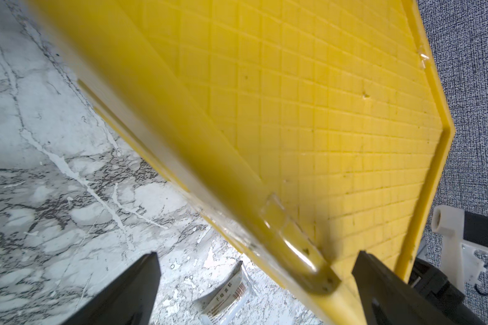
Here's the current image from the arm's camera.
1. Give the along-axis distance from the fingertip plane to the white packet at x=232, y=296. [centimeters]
10.6 centimeters
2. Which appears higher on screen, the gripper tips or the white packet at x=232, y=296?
the gripper tips
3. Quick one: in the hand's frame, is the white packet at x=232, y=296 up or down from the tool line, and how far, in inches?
8.5 inches down
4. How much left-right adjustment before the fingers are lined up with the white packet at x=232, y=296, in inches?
1.2 inches to the left
